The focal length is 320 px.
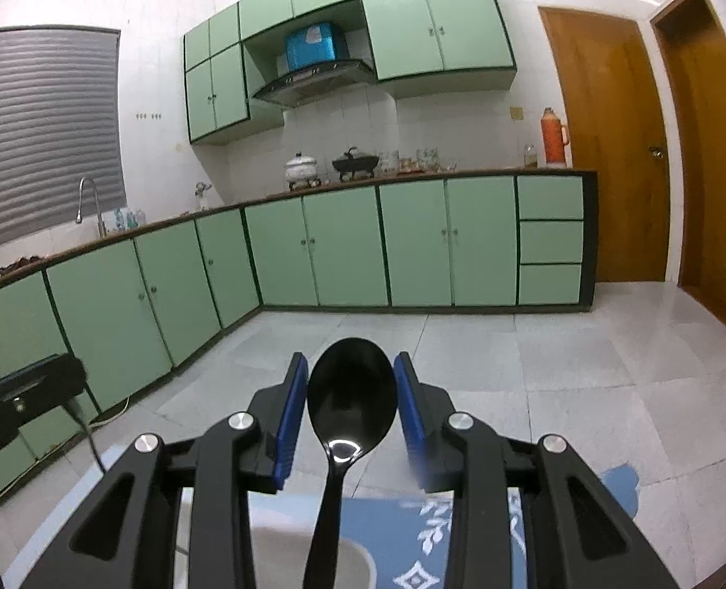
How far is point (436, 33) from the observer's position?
1.25 metres

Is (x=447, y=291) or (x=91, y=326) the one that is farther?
(x=447, y=291)

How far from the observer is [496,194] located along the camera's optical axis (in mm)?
1426

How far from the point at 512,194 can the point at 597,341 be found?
2.744 ft

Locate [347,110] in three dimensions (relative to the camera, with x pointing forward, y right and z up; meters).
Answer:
(1.988, -0.103, 1.309)

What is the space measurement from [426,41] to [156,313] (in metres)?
2.00

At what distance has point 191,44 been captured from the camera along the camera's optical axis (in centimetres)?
167.2

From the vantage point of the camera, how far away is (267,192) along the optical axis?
2.43 m

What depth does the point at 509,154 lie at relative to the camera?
5.782ft

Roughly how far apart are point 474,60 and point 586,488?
1.84 meters

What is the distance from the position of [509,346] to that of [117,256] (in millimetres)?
1828

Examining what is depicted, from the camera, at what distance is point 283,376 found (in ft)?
4.52

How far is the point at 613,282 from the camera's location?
1775 millimetres

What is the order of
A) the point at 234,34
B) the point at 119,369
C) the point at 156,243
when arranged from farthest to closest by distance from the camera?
1. the point at 234,34
2. the point at 156,243
3. the point at 119,369

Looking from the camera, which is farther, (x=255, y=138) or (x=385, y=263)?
(x=255, y=138)

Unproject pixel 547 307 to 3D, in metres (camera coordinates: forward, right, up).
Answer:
(1.537, 1.012, -0.077)

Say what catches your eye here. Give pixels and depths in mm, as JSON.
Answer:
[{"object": "blue patterned cloth", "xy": [402, 531], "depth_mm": 204}, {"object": "glossy black plastic spoon", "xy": [350, 401], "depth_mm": 109}]

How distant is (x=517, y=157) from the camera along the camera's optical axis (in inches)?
68.89
